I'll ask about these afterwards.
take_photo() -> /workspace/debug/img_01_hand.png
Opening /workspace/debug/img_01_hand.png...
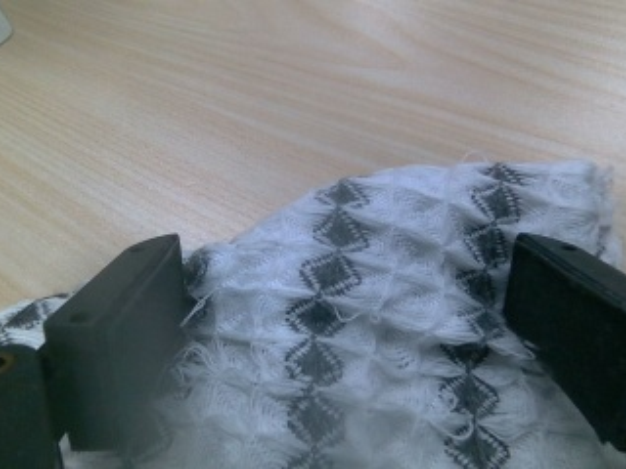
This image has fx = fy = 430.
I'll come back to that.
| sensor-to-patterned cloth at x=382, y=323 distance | 85 mm |
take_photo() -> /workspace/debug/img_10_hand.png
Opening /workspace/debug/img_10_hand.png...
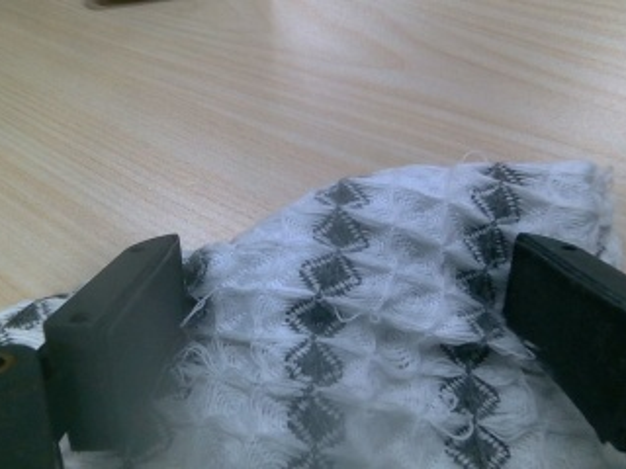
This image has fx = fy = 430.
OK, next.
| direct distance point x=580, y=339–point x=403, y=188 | 46 mm |
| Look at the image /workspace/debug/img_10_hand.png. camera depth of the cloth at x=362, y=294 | 86 mm |
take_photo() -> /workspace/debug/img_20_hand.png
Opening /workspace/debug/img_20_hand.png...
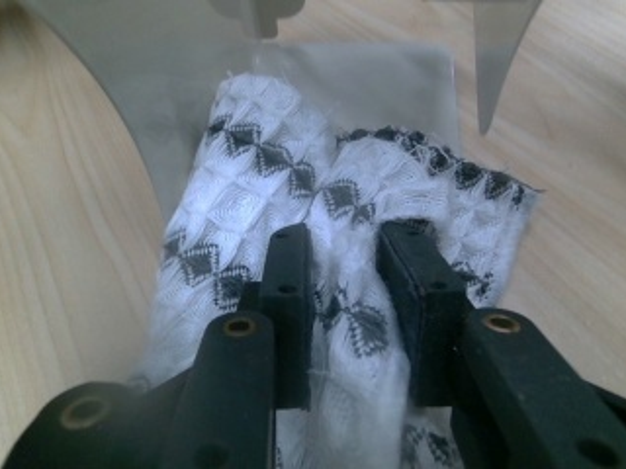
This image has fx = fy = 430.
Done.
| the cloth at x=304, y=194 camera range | 135 mm |
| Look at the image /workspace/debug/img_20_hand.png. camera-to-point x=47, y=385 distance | 124 mm |
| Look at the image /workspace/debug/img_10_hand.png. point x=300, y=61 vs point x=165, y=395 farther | point x=300, y=61 |
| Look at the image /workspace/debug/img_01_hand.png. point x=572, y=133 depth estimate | 134 mm |
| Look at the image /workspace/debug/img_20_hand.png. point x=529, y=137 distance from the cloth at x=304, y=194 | 89 mm |
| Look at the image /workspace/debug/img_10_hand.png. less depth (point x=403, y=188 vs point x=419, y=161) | point x=403, y=188 |
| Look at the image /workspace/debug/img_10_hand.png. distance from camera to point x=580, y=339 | 68 mm |
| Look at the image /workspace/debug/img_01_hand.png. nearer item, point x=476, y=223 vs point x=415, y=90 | point x=476, y=223 |
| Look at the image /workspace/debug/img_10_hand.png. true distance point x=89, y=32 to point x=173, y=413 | 171 mm |
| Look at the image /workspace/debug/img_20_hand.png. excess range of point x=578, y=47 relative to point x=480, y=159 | 28 mm |
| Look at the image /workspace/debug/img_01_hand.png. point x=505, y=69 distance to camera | 150 mm |
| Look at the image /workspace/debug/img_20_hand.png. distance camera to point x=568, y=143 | 156 mm |
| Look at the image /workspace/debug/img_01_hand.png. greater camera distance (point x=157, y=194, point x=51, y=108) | point x=51, y=108 |
